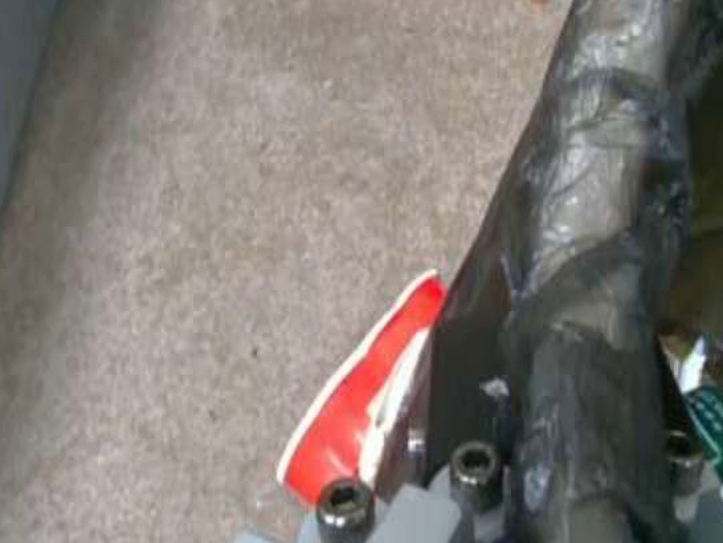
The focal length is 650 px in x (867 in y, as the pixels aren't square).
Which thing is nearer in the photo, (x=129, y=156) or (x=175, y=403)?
(x=175, y=403)

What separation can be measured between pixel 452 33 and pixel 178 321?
12.89 inches

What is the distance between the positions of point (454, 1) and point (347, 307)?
0.279 meters

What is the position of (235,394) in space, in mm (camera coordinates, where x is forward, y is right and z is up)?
(515, -96, -72)

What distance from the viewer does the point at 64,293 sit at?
571mm

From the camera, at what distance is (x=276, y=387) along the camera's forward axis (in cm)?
51.2

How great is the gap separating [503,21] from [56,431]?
47.9 cm

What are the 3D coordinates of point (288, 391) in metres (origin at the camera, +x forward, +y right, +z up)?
(0.509, -0.055, -0.070)

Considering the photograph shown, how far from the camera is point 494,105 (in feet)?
1.955

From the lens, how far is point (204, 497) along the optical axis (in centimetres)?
48.4

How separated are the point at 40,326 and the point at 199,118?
0.192 m

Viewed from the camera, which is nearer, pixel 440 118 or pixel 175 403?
pixel 175 403

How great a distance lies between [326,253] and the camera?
0.555m

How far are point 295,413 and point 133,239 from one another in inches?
7.73

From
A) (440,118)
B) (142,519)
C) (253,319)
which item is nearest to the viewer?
(142,519)

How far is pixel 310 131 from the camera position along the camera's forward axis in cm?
61.1

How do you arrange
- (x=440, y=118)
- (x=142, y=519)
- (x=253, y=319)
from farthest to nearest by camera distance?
(x=440, y=118) → (x=253, y=319) → (x=142, y=519)

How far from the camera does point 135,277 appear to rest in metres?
0.570

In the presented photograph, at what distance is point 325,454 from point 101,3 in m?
0.459

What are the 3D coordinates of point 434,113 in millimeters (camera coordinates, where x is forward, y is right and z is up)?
(602, 69, 109)

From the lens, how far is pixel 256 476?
48.5cm

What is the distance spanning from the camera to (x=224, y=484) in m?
0.486

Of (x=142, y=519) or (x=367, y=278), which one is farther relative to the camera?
(x=367, y=278)
